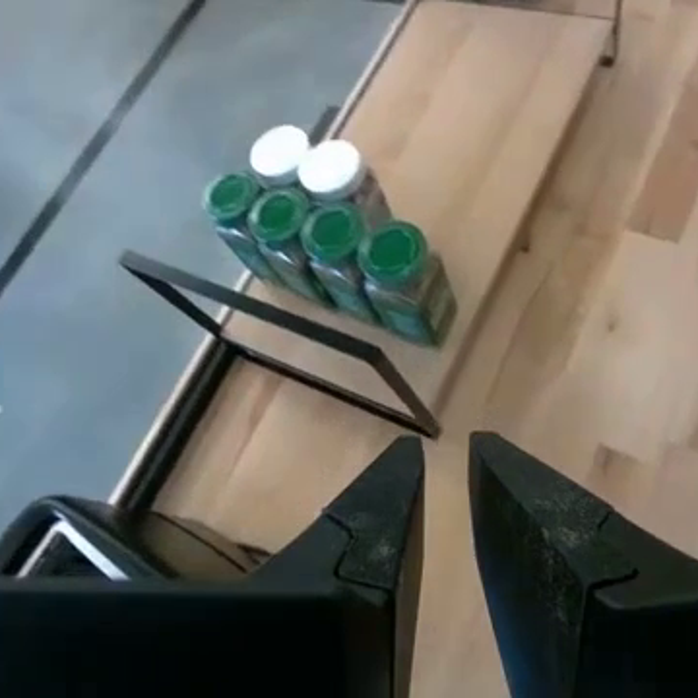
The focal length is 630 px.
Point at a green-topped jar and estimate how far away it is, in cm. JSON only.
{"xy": [408, 289], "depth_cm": 39.3}
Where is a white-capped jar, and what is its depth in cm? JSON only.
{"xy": [334, 173], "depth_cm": 42.8}
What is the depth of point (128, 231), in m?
1.76
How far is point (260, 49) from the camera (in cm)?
192.0
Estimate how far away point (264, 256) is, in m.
0.47
